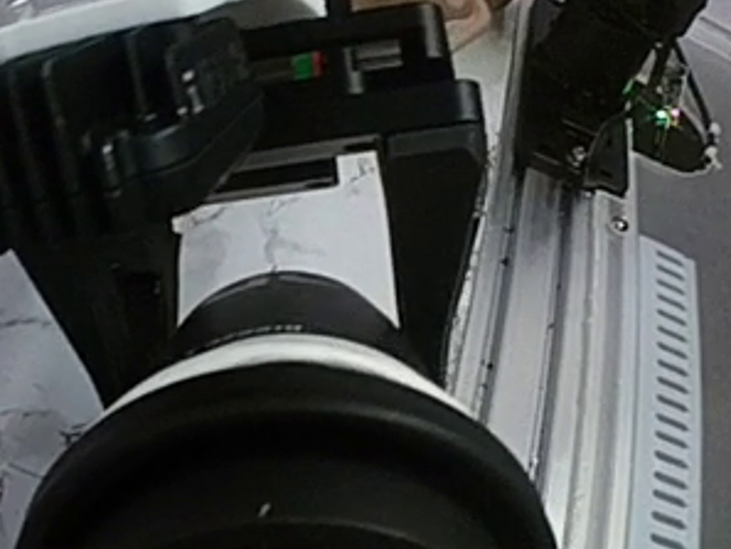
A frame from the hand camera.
From the camera, how far is the spot at <641, 75>, in cm? Digits only.
Answer:
48.6
From the camera, how far is the spot at <343, 102>, in cm? Digits only.
Answer:
16.4
From the camera, how far is the spot at <254, 176>, in cm? Digits only.
Answer:
21.6
